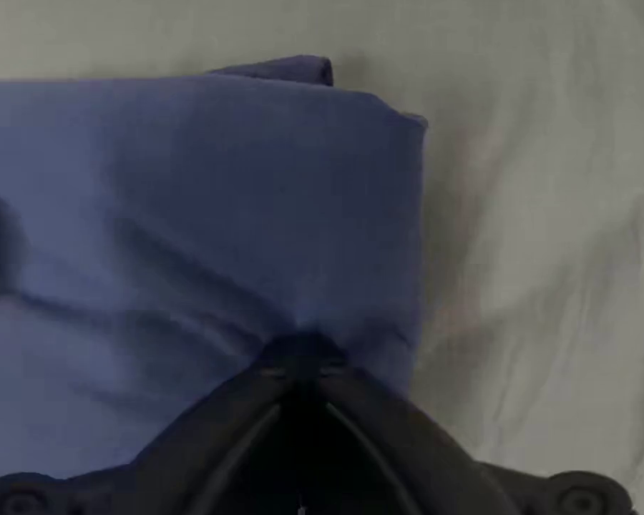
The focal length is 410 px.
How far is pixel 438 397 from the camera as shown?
108mm

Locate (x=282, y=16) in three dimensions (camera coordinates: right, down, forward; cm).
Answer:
(-1.5, -9.6, 14.2)

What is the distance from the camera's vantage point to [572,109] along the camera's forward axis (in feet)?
0.36

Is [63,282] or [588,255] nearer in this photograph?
[588,255]

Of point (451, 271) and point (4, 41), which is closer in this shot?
point (451, 271)

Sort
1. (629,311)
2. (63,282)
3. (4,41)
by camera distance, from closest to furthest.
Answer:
(629,311) < (63,282) < (4,41)

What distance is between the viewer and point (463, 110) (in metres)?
0.12

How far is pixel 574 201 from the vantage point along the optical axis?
106 millimetres

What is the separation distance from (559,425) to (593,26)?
0.439 feet

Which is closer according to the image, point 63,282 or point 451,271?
point 451,271

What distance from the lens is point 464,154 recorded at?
0.382ft

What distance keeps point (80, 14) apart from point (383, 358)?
0.797ft

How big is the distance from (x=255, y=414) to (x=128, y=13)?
0.20m

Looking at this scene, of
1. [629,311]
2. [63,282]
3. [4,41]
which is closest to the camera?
[629,311]

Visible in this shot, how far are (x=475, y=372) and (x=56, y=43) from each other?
0.26 meters

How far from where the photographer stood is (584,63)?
110 millimetres

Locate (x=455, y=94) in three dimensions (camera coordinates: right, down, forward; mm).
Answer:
(44, -51, 120)

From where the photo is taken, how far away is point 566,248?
0.10 metres

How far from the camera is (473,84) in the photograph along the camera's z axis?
11.9 cm

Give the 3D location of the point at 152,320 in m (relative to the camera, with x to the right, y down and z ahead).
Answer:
(-0.054, 0.022, 0.124)

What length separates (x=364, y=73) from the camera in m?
0.13

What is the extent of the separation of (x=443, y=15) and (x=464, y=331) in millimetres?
109

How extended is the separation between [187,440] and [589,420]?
10.4 cm
